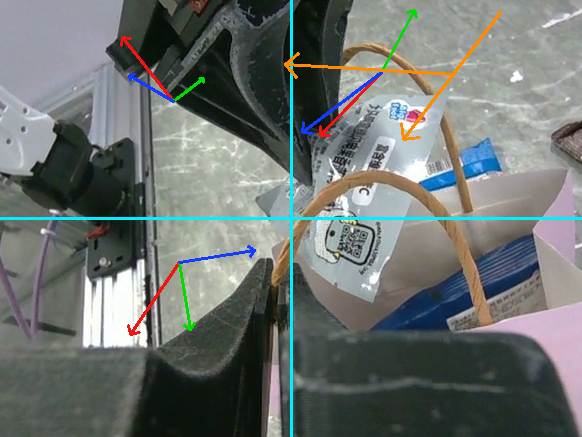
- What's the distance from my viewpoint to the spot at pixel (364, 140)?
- approximately 18.2 centimeters
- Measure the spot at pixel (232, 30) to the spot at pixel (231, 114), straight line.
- approximately 7.2 centimeters
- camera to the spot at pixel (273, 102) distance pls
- approximately 16.4 centimeters
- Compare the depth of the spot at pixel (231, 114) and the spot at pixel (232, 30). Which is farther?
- the spot at pixel (231, 114)
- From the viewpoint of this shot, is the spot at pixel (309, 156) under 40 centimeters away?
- yes
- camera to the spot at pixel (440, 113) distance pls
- approximately 18.0 centimeters
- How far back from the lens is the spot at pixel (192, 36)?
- approximately 13.6 centimeters
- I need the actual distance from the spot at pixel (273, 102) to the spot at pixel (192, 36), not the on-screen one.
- approximately 3.9 centimeters
